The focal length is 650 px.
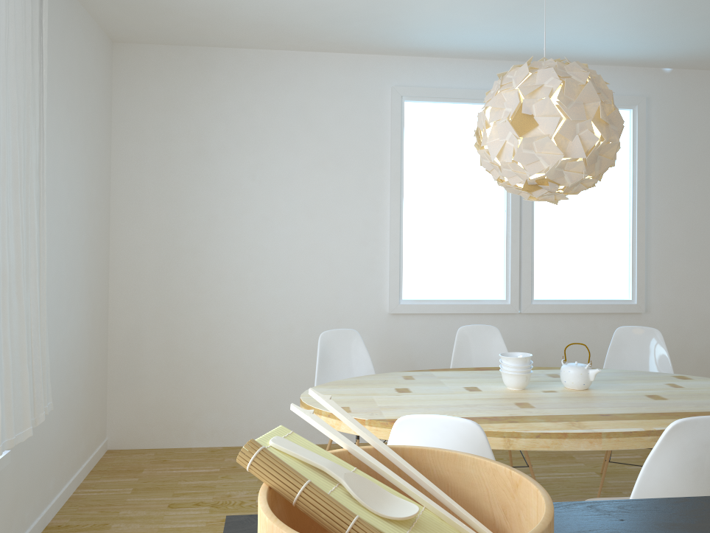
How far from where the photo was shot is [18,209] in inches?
99.6

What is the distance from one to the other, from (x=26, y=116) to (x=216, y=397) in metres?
2.37

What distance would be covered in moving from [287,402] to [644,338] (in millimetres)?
2336

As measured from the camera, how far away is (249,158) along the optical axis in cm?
442

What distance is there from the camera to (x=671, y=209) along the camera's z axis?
4.79 meters

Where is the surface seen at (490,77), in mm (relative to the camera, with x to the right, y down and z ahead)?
(967, -1354, 4591)

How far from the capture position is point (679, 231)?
481cm

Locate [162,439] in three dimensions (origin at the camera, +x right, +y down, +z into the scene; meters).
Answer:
(-1.29, 1.15, 4.43)

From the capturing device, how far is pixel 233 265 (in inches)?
175

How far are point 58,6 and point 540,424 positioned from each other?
298cm

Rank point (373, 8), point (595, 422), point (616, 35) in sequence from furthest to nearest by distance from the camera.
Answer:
point (616, 35) → point (373, 8) → point (595, 422)

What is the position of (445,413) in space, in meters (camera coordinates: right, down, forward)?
(0.36, 0.58, 2.61)

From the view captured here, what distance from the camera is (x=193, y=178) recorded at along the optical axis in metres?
4.38

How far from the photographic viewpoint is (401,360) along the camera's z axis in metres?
4.60

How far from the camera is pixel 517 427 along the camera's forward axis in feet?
7.96

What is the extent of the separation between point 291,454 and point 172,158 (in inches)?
147

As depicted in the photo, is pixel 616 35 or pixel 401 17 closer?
pixel 401 17

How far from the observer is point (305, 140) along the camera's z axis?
4458 millimetres

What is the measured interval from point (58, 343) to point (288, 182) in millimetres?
1796

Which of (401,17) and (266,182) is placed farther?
(266,182)

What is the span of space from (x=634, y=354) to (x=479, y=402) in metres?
1.67

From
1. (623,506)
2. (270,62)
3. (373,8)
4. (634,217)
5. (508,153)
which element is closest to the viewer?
(623,506)
